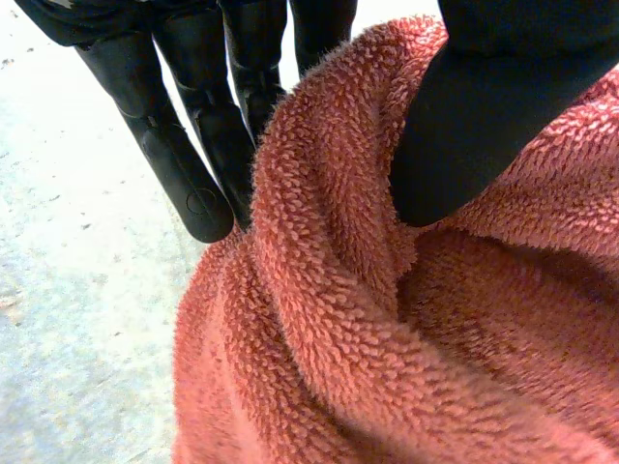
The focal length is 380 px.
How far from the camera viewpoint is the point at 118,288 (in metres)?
0.58

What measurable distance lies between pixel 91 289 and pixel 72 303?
30 millimetres

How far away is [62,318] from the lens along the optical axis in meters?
0.54

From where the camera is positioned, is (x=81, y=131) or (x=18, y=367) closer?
(x=18, y=367)

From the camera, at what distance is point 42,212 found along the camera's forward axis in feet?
1.82

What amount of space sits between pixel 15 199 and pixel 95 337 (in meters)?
0.23

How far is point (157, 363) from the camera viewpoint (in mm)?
577

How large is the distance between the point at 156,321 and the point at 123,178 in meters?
0.24

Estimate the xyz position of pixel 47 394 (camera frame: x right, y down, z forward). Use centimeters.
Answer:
(-35.5, 21.6, 50.8)

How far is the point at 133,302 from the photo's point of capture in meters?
0.58

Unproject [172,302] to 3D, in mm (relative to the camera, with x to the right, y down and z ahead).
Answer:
(-221, 107, 608)

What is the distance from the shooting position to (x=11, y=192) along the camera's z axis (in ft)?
1.78

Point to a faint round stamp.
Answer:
[200, 202]

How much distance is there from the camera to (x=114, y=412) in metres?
0.54

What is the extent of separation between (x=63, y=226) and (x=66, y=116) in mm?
183

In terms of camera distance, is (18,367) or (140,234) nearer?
(18,367)

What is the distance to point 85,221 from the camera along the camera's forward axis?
0.58m

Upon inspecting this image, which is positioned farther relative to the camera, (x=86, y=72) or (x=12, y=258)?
(x=86, y=72)
